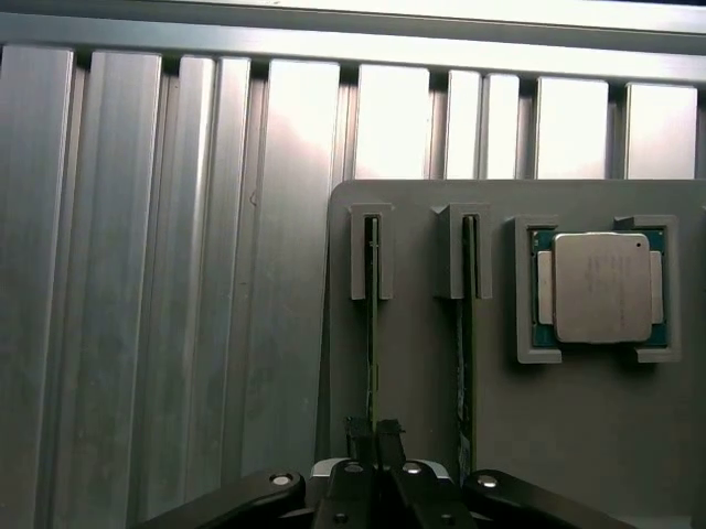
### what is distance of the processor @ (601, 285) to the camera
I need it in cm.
16.4 centimeters

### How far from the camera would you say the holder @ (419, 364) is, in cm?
17.6 centimeters

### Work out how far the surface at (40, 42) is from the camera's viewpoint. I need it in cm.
19.2 centimeters

